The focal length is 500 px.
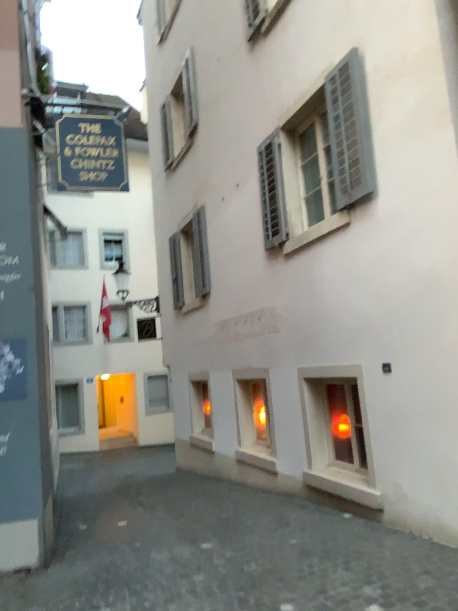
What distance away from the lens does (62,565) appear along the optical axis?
417cm

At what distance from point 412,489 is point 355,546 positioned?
669mm

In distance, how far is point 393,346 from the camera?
4355mm

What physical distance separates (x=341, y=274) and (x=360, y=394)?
1.18 m

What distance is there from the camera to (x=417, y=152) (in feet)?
13.2

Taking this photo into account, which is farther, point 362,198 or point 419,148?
point 362,198

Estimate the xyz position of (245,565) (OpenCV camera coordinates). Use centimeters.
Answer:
(14, 209, 396)

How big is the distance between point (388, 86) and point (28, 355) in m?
3.85

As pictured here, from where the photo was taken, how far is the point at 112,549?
452 centimetres

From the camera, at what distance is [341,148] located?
15.9ft

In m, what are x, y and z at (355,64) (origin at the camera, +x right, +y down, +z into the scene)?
(1.17, -2.15, 4.64)

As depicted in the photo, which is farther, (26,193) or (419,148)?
(26,193)

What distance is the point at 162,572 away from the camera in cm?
388

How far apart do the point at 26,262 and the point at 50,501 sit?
6.88 feet

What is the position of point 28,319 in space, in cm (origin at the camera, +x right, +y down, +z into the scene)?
(-172, 18, 434)

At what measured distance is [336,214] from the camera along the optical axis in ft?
16.3

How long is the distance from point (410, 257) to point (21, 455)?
11.8ft

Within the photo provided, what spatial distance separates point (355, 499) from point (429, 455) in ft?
4.02

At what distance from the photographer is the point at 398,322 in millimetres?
4273

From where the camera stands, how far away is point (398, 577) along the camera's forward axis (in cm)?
335
